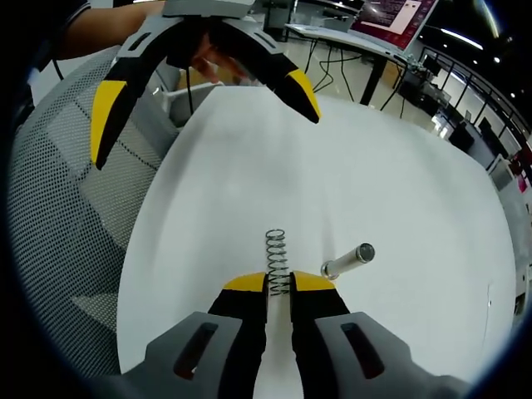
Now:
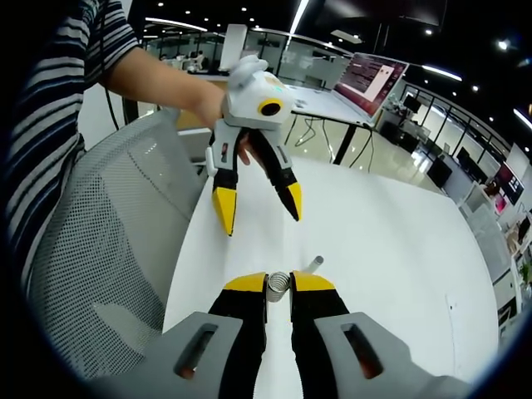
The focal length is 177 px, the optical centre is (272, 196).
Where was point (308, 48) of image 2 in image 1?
[318, 9]
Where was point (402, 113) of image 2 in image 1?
[422, 74]
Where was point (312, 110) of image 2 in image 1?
[326, 34]
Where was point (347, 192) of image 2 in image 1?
[383, 136]
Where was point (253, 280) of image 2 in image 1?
on the gripper
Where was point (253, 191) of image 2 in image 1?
[248, 129]
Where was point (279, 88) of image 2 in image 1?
out of view
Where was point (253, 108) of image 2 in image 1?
out of view
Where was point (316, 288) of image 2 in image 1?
on the gripper
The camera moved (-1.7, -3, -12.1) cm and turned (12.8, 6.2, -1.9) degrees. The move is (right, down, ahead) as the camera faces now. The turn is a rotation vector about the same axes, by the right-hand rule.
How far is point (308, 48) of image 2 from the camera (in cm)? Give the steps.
Same point in image 1: (318, 9)
Lens distortion: too large to triangulate
Estimated depth ≈ 384.5 cm
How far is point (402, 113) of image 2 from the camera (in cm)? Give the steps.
Same point in image 1: (422, 74)
Lens distortion: too large to triangulate
Estimated depth ≈ 362.9 cm
